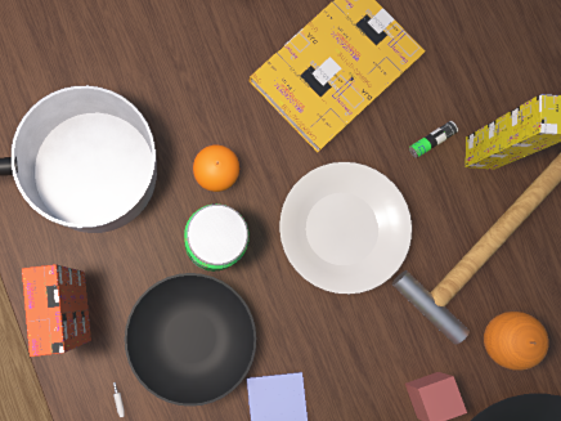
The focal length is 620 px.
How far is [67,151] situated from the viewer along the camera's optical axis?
2.636 feet

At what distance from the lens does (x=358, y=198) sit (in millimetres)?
853

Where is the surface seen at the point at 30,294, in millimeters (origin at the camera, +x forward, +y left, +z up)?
(605, 255, -85)

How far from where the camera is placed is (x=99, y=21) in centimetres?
83.9

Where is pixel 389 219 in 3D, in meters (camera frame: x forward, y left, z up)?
(0.849, -0.141, -0.013)

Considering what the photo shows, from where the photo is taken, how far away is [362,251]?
844mm

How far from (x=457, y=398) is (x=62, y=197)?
0.562 metres

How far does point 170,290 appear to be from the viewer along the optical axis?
30.89 inches

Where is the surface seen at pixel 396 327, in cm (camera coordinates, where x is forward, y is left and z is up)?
(84.1, -15.1, -15.5)

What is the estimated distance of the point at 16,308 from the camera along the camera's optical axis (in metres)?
0.769

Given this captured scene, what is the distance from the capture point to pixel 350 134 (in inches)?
34.18

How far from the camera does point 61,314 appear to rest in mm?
609

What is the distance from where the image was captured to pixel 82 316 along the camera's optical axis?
73.7 centimetres
